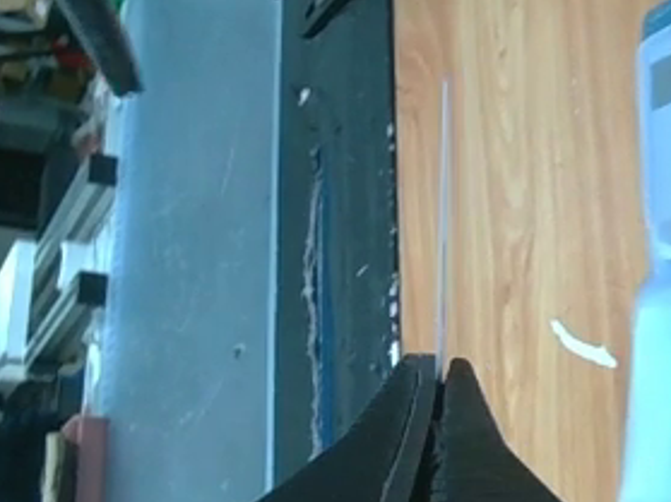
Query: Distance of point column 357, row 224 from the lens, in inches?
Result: Point column 357, row 224 sits about 17.9 in away.
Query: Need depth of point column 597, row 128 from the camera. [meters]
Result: Around 0.301 m.
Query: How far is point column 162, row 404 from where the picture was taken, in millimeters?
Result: The camera is 679 mm from point column 162, row 404.
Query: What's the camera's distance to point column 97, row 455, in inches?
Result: Depth: 31.2 in.
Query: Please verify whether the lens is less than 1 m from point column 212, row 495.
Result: Yes
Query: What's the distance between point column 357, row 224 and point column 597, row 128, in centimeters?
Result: Close to 16.9 cm.
